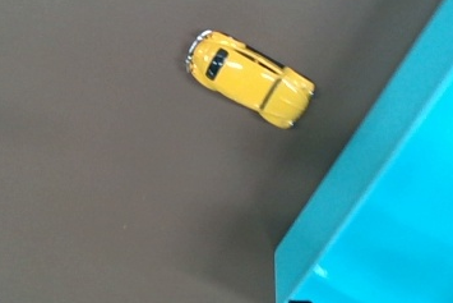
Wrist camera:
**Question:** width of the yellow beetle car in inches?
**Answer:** approx. 1.7 inches

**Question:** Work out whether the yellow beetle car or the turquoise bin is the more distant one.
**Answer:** the turquoise bin

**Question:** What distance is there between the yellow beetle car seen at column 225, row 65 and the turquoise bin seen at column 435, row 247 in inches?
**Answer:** approx. 10.4 inches

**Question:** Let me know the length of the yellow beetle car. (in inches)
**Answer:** approx. 4.2 inches

